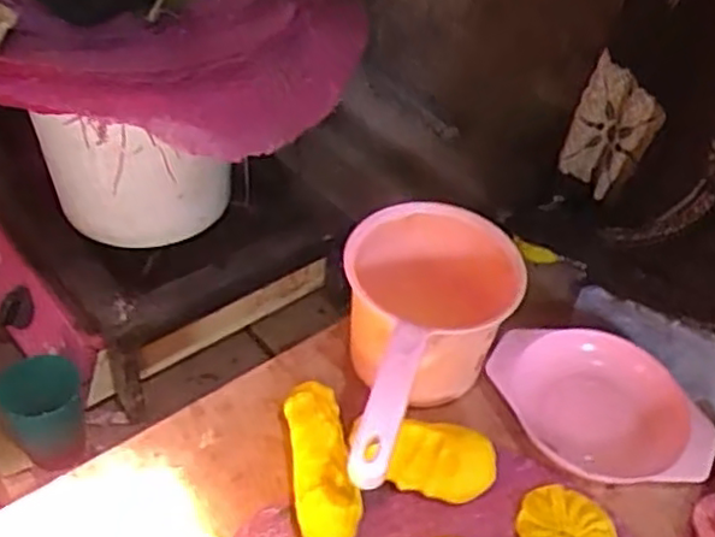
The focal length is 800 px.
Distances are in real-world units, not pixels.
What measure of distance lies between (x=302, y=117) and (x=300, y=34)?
0.267 feet

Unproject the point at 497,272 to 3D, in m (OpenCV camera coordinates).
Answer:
(0.113, 0.003, 0.650)

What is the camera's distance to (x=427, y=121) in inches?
46.07

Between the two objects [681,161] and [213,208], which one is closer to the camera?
[681,161]

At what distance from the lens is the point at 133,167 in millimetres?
813

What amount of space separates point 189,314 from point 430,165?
0.468m

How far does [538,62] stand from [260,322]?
1.603 feet

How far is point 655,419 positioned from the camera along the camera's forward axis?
68.6 cm

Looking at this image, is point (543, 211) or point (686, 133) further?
point (543, 211)

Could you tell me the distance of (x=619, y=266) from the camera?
81.5 centimetres

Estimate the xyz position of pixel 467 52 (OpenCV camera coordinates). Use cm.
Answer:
(15.1, -29.7, 110.7)

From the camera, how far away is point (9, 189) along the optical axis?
0.952 metres

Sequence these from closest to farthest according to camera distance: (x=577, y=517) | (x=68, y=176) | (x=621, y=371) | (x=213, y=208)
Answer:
(x=577, y=517) → (x=621, y=371) → (x=68, y=176) → (x=213, y=208)

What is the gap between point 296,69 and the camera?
0.708m

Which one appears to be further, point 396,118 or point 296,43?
point 396,118

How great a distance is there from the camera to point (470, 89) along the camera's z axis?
113.6 centimetres

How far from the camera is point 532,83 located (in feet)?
3.474

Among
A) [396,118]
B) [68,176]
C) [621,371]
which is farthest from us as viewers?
[396,118]

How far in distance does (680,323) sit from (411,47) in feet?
1.856

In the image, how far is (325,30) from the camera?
74.2 cm

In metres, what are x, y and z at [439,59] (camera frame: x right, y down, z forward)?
(0.115, -0.292, 1.126)

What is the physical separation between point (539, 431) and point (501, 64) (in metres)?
0.580

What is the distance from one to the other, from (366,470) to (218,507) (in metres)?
0.156
